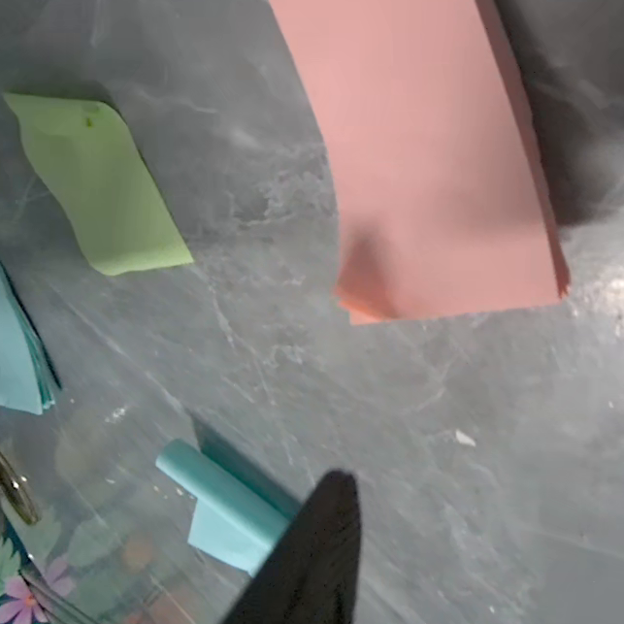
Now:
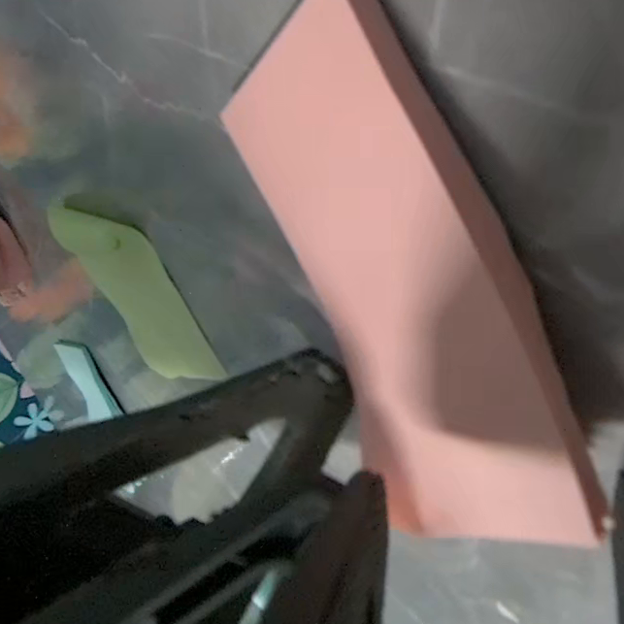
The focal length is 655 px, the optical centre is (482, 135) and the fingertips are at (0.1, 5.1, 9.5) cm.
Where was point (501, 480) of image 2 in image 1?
[479, 262]
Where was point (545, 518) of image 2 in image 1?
[516, 287]
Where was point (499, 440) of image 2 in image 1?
[485, 228]
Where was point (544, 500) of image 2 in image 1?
[518, 270]
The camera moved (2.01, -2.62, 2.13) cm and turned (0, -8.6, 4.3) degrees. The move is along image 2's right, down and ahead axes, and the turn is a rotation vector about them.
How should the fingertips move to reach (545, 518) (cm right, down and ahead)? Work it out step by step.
In image 1: (516, 287)
Lens distortion: small
With the camera's turn undone = (516, 287) rotated by (0, 8.6, -4.3) degrees = (628, 283)
Disparity in y = 283 - 518 = -235 px
Pixels from centre = 283 - 135 = 148 px
Depth = (focal length × move down - pixels from centre × move ahead) / disparity = (655 × (-2.62) - 148 × 2.13) / (-235) = (-1716.1 - 315.24) / (-235) = -2031.34 / (-235) = 8.6 cm
Right of the camera ≈ 0.8 cm
Down from the camera ≈ 4.8 cm
Offset = (right, down, depth) - fingertips = (0.8, 4.8, 8.6) - (0.1, 5.1, 9.5) = (0.7, -0.3, -0.9) cm
If I closed now, would that point be between the fingertips? yes
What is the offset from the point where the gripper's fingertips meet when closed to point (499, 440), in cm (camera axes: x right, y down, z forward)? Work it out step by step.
In image 1: (485, 228)
Lens distortion: small
With the camera's turn undone = (485, 228) rotated by (0, 8.6, -4.3) degrees = (591, 225)
Disparity in y = 225 - 440 = -215 px
Pixels from centre = 225 - 135 = 90 px
Depth = (focal length × move down - pixels from centre × move ahead) / disparity = (655 × (-2.62) - 90 × 2.13) / (-215) = (-1716.1 - 191.7) / (-215) = -1907.8 / (-215) = 8.9 cm
Right of the camera ≈ 0.2 cm
Down from the camera ≈ 3.9 cm
Offset = (right, down, depth) - fingertips = (0.2, 3.9, 8.9) - (0.1, 5.1, 9.5) = (0.1, -1.2, -0.6) cm
If I closed now, would that point be between the fingertips? maybe
